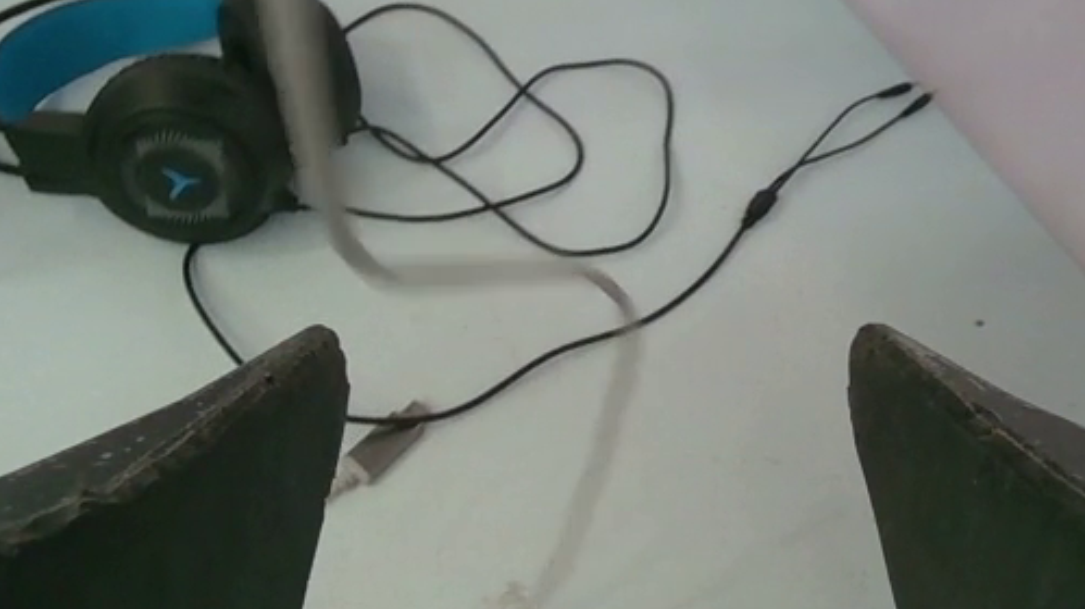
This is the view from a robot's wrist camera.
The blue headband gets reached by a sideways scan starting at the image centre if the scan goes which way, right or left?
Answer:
Left.
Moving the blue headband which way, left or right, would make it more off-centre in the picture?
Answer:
Left.
